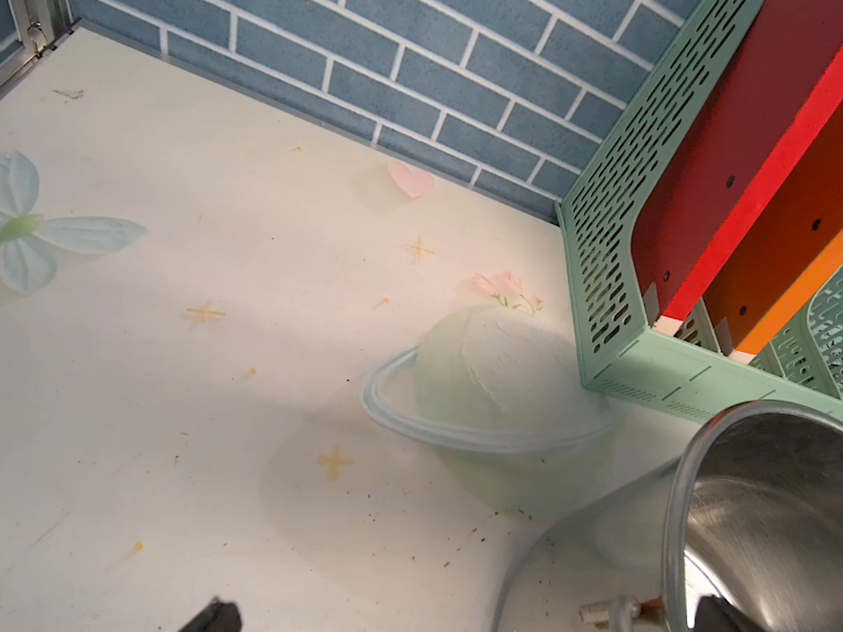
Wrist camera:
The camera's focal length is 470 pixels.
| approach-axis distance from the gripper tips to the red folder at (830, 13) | 254 millimeters |
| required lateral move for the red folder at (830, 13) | Right |
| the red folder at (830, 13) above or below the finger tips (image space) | Above |
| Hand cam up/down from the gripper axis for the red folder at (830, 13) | Up |
